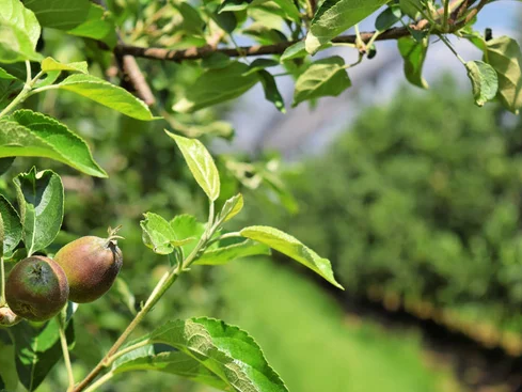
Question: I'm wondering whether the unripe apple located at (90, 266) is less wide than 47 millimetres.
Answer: Yes

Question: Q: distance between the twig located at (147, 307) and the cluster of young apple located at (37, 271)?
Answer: 83 millimetres

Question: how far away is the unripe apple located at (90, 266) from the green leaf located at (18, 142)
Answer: 78 millimetres

